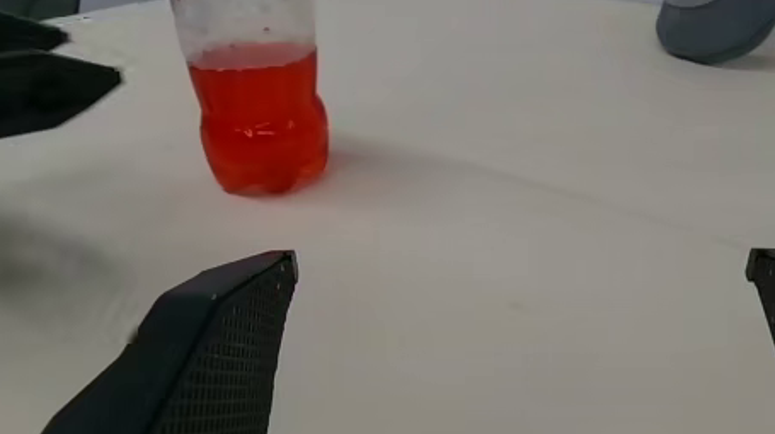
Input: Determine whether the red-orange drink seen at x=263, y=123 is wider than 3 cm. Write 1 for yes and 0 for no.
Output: 1
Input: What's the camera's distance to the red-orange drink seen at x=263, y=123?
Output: ~31.5 cm
